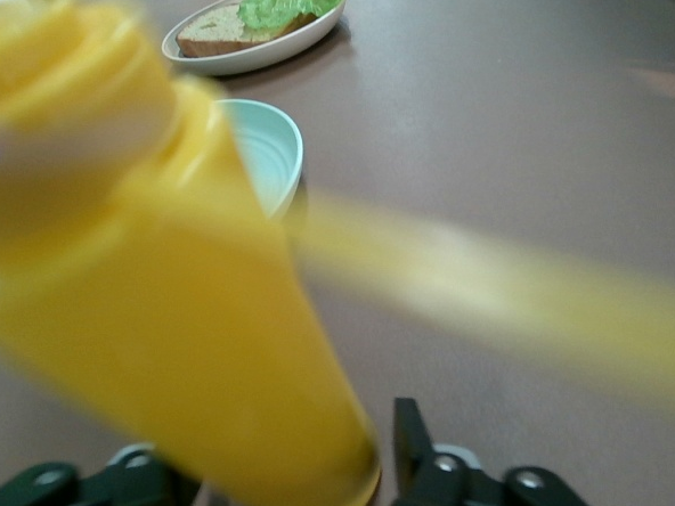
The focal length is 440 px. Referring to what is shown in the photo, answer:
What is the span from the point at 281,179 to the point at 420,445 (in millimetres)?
179

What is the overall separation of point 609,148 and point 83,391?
0.868ft

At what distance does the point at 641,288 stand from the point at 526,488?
11.8 centimetres

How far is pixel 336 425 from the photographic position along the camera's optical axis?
0.104 meters

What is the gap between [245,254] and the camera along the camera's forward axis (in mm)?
62

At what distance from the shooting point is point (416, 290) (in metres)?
0.200

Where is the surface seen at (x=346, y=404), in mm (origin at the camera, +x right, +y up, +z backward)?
(2, -37, -107)

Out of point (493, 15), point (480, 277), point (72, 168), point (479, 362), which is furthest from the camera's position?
point (493, 15)

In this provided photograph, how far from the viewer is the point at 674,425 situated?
14.0cm

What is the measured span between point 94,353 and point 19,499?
0.067 metres

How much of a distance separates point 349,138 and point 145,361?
0.257m

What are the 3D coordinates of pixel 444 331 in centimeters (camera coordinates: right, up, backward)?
(4.4, -3.2, -18.3)

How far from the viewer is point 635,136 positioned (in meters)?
0.241

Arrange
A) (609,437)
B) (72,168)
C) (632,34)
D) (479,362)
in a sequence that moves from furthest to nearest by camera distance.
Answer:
(632,34) > (479,362) > (609,437) > (72,168)

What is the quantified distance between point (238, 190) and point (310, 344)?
31mm

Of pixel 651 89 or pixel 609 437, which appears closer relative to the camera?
pixel 609 437

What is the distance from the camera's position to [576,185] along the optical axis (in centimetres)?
22.4

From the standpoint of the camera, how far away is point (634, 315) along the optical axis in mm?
169

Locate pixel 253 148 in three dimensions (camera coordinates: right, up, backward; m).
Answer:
(-0.057, 0.071, -0.299)

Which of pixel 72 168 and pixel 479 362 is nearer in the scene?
pixel 72 168

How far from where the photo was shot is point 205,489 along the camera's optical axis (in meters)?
0.158

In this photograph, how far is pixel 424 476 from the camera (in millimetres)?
106

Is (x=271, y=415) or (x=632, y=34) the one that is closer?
(x=271, y=415)
